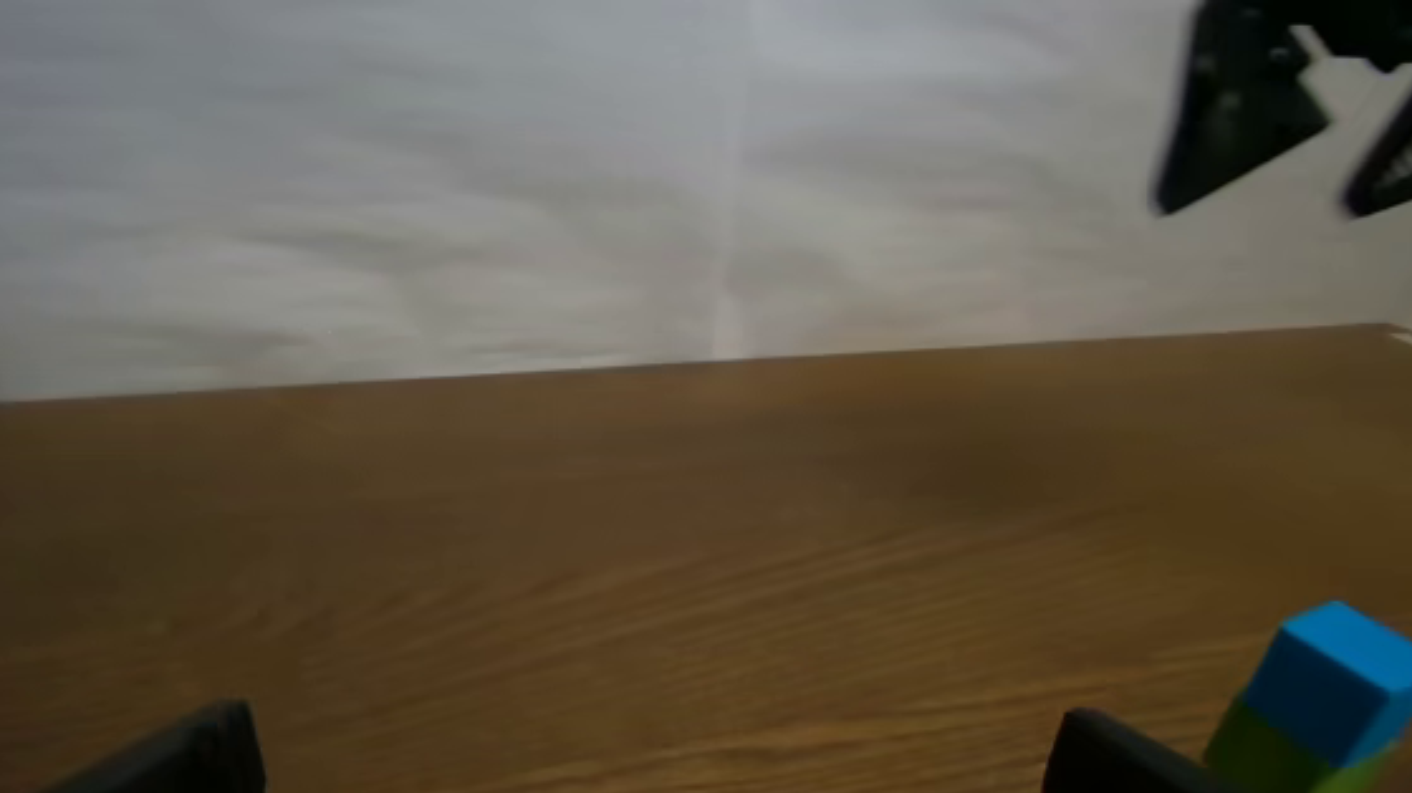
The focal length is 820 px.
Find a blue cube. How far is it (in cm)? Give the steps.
Pixel: (1342, 683)
Endpoints: (1301, 743), (1378, 624)
Span in pixels = √((1378 − 1301)² + (743 − 624)²) = 142 px
Real span ≈ 3.7 cm
Distance = focal length × real span / span in pixels = 820 × 3.7 / 142 = 21.4 cm
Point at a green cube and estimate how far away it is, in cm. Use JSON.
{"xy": [1274, 753], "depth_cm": 22.9}
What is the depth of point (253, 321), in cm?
58.0
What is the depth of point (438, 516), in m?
0.463
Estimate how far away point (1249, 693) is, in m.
0.229
